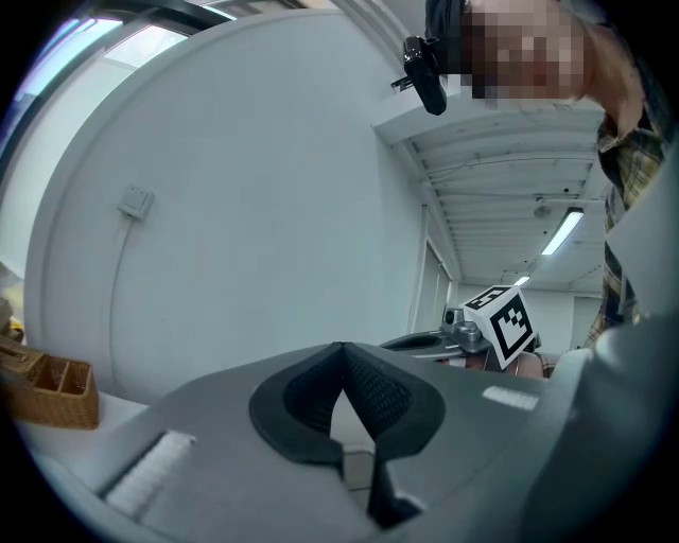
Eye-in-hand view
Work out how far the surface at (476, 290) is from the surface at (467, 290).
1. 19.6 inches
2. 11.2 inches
2.
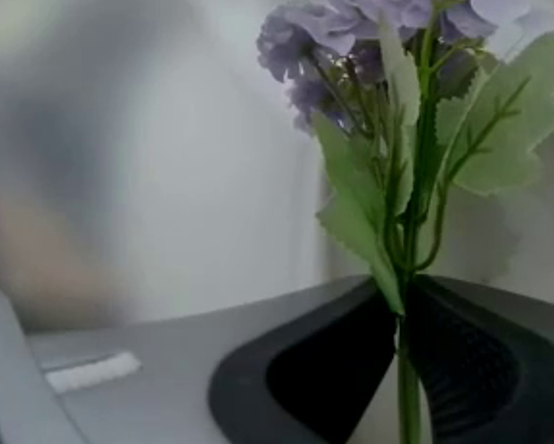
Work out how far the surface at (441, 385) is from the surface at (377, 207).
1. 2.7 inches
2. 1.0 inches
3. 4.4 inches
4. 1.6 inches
1.
